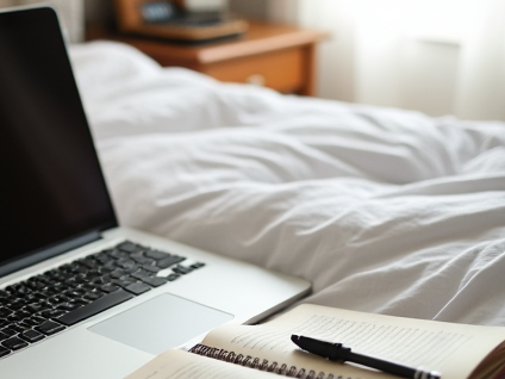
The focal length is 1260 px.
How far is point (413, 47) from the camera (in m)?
2.251
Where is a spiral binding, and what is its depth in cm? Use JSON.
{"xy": [301, 372], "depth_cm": 89.9}
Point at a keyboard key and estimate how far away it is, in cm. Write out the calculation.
Location: (94, 308)
Endpoints: (57, 321), (130, 293)
Size in the image = √((130 − 57)² + (321 − 293)²) = 78 px
Physical size ≈ 6.4 cm
Depth = focal length × physical size ÷ size in the image = 1260 × 6.4 ÷ 78 = 103.4 cm
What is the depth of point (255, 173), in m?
1.261
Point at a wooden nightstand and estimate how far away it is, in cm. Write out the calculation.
Location: (243, 56)
Endpoints: (88, 37), (312, 61)
Size in the image = √((312 − 88)² + (61 − 37)²) = 225 px
Physical size ≈ 38.0 cm
Depth = focal length × physical size ÷ size in the image = 1260 × 38.0 ÷ 225 = 212.8 cm
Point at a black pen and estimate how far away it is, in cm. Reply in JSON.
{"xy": [363, 360], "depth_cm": 89.1}
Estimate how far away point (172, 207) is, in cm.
120.2
